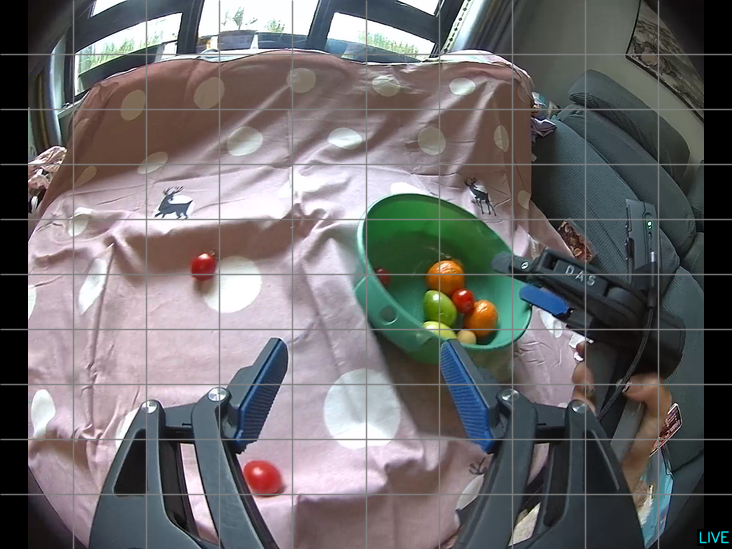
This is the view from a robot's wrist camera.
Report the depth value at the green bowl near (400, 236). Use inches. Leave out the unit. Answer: 13.0
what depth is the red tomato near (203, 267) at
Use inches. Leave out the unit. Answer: 9.2
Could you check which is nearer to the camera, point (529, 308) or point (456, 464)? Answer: point (456, 464)
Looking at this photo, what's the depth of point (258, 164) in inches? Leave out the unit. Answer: 15.0
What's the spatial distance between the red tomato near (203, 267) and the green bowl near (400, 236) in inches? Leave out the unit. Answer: 9.4
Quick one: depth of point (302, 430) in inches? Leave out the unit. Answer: 7.1
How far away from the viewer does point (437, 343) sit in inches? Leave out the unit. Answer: 7.3
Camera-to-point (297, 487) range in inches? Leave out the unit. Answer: 5.3
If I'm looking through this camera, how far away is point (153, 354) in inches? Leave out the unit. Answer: 6.9
